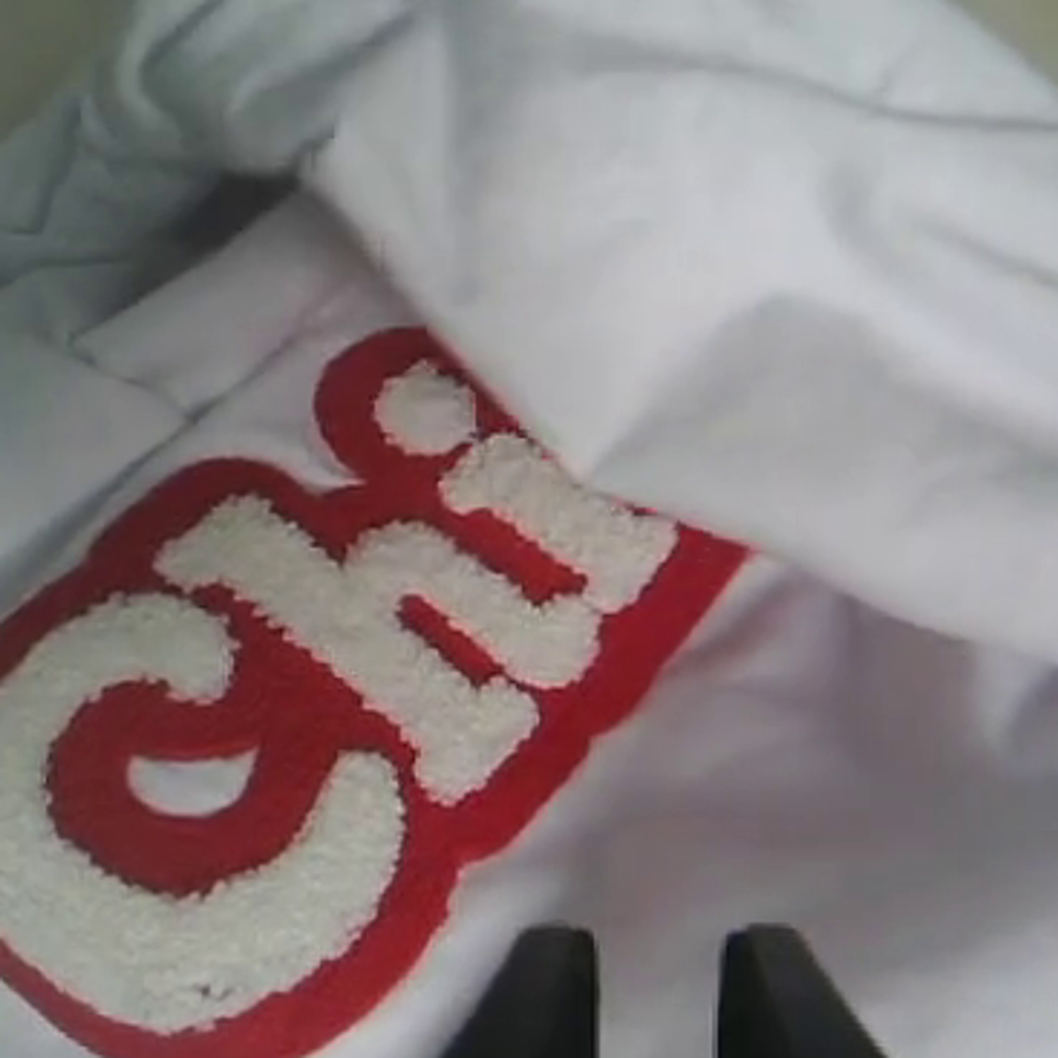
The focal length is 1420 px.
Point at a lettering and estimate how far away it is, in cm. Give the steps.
Position in the image: (269, 736)
Endpoints: (102, 532), (482, 859)
Span in the image = √((482 − 102)² + (859 − 532)²) = 501 px
True span ≈ 8.3 cm
Depth = focal length × true span / span in the image = 1420 × 8.3 / 501 = 23.5 cm
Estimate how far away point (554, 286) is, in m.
0.221
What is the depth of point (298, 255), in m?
0.266
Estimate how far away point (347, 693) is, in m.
0.226
